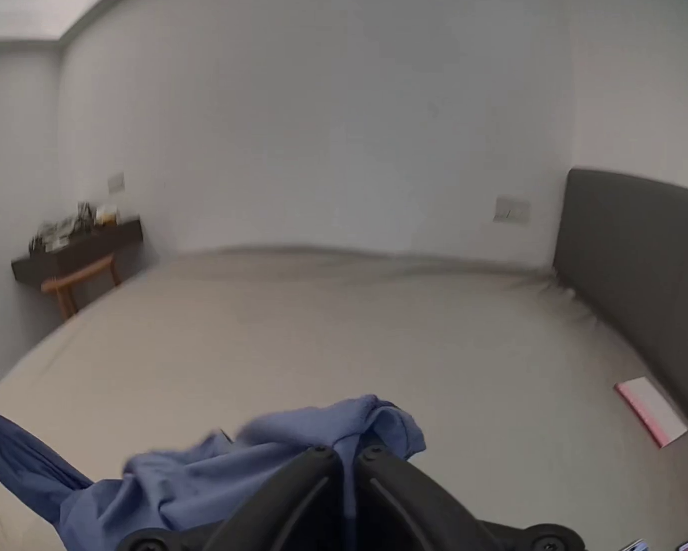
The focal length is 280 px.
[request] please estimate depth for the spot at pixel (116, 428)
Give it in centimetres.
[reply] Around 37.8 centimetres.
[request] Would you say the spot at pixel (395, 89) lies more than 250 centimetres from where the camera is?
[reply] No.
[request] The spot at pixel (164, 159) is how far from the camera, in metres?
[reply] Somewhere near 1.299 metres.
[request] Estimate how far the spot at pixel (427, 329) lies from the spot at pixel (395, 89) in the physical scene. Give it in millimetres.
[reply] Somewhere around 990 millimetres.
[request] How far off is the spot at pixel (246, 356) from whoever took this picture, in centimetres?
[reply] Estimated at 61.2 centimetres.
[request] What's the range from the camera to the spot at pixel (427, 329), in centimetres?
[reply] 70.7 centimetres.
